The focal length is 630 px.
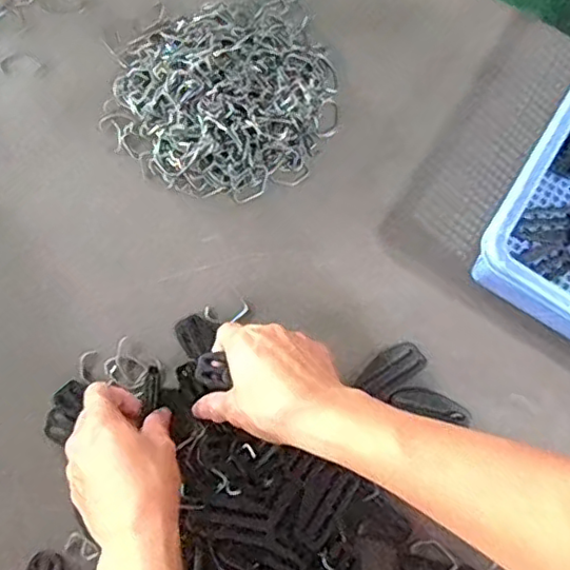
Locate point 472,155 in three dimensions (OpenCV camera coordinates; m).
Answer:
(0.153, -0.109, 0.554)

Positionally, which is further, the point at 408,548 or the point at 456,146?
the point at 456,146

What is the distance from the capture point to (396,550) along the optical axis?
469 millimetres

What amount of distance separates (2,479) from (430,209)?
1.292 feet

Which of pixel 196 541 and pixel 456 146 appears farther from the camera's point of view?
pixel 456 146

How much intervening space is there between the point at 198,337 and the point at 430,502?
0.678ft

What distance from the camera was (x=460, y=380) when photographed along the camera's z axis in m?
0.512

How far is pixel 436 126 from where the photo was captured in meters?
0.556

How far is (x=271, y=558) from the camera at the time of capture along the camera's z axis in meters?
0.447

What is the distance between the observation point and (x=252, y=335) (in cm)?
41.7

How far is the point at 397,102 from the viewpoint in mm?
558

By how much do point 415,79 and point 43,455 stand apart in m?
0.431

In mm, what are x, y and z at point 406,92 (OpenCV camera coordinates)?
(101, -166, 559)

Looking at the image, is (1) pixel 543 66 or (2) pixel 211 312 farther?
(1) pixel 543 66

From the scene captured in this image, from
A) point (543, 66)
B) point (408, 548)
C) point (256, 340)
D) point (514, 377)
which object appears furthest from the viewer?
point (543, 66)

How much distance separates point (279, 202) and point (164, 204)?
0.093 meters

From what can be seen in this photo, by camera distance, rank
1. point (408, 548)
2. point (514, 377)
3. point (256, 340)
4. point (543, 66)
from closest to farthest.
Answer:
point (256, 340) → point (408, 548) → point (514, 377) → point (543, 66)

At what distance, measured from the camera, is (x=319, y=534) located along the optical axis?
45.8 centimetres

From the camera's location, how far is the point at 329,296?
510 millimetres

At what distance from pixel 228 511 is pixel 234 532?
15mm

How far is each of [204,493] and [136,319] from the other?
0.136 meters

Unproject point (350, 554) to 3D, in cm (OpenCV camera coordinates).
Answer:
(4.3, 18.7, 46.2)

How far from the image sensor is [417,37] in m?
0.565
